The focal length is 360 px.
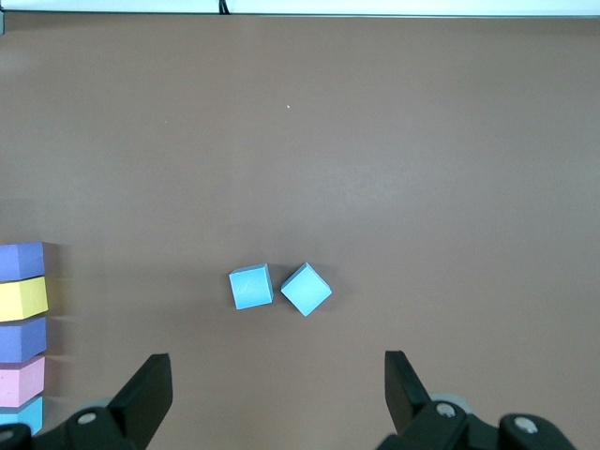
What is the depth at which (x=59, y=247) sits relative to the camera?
0.651 meters

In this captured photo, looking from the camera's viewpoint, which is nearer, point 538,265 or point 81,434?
point 81,434

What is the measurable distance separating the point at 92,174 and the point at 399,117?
0.559 metres

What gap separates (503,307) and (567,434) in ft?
0.862

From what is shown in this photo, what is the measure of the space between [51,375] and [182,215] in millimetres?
383

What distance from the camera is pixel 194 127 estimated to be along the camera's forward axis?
2.110 ft

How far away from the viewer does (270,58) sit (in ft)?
2.096

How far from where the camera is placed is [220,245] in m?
0.650

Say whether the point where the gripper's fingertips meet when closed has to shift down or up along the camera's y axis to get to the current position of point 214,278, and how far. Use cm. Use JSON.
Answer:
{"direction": "down", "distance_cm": 3.4}

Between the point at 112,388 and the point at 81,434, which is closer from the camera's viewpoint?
the point at 81,434

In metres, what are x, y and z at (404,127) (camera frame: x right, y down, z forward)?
(0.181, -0.176, 0.642)

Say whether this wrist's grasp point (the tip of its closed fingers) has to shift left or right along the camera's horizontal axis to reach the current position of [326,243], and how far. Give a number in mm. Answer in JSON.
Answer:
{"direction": "right", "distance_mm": 54}

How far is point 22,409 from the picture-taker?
606 mm

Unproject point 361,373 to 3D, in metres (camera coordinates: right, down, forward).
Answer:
(0.107, 0.267, 0.656)

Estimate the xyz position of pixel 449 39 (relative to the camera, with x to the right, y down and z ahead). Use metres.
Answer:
(0.260, -0.330, 0.637)

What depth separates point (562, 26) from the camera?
63.5 cm

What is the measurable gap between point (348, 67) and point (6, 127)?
0.621 m

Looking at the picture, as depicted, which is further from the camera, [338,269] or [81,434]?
[338,269]

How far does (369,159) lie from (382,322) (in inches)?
11.55

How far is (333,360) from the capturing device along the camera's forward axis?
656 mm

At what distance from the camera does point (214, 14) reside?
25.05 inches

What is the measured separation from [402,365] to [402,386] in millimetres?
12

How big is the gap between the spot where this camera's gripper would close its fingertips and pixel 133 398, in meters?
0.065

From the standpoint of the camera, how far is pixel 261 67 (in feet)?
2.097

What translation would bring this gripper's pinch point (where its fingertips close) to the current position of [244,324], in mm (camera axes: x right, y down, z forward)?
(-94, 118, 490)
